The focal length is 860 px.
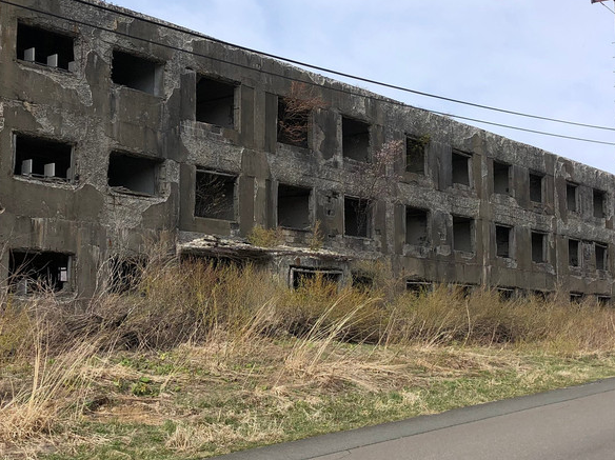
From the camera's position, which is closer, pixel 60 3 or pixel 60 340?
pixel 60 340

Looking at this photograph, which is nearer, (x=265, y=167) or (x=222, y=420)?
(x=222, y=420)

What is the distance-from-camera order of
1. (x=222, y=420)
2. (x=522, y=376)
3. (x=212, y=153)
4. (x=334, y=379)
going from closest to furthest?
1. (x=222, y=420)
2. (x=334, y=379)
3. (x=522, y=376)
4. (x=212, y=153)

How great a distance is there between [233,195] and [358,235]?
20.9 feet

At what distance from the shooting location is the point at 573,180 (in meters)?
44.1

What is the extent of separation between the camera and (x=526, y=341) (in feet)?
82.5

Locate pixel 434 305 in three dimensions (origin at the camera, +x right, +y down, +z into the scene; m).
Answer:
(3.43, 2.05, 23.30)

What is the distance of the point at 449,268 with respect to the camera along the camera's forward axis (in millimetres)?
35470

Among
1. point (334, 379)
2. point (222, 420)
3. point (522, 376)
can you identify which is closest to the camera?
point (222, 420)

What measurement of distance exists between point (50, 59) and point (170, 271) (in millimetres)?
8729

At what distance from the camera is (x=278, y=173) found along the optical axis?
28892mm

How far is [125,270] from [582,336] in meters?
13.5

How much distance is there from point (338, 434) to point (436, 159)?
2688cm

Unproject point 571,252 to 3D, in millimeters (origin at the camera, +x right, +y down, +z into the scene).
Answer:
(13551, 1131, 44373)

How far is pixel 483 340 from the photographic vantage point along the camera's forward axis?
24398mm

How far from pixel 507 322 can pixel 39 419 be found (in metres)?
19.3

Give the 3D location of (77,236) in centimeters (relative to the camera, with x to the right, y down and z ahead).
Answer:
(-623, 17, 2323)

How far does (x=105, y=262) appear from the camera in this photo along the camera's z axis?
20671 mm

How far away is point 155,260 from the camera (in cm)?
1991

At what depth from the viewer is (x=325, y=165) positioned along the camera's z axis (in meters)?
30.6

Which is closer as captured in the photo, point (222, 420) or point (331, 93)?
point (222, 420)

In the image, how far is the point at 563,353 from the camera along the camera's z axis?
22073 mm

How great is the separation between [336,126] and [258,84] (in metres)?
3.94
